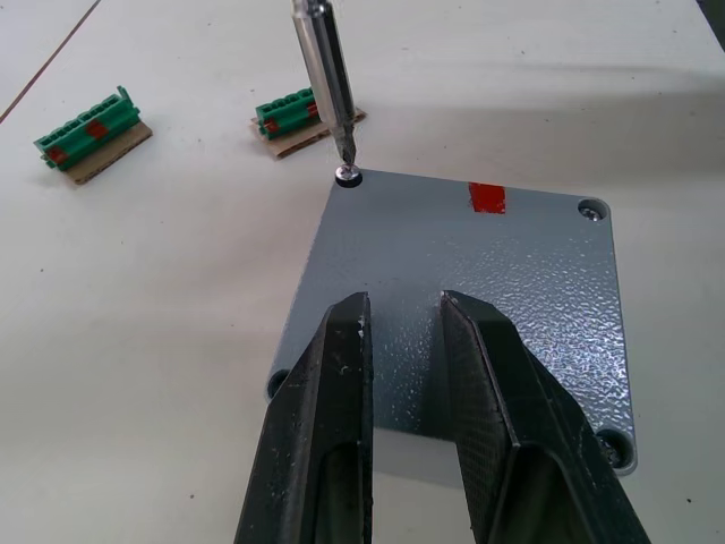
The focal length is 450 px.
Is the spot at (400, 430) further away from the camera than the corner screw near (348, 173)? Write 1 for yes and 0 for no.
0

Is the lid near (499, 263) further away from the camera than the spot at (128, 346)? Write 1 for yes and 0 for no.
0

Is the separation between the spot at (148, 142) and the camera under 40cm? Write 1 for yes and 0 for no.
1

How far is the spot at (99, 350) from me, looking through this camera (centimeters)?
16.0cm

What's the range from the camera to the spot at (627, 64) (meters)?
0.245m

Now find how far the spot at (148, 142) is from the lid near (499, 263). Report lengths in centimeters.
18.8cm

